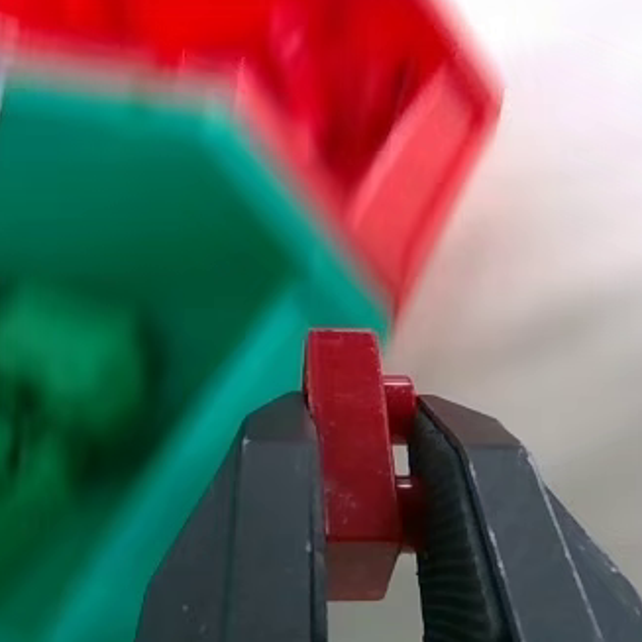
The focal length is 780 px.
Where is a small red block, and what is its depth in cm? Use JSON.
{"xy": [358, 460], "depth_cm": 9.1}
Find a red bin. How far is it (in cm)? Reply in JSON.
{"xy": [407, 195], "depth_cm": 21.9}
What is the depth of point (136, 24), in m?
0.284
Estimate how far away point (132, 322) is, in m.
0.197
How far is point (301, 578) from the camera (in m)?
0.063
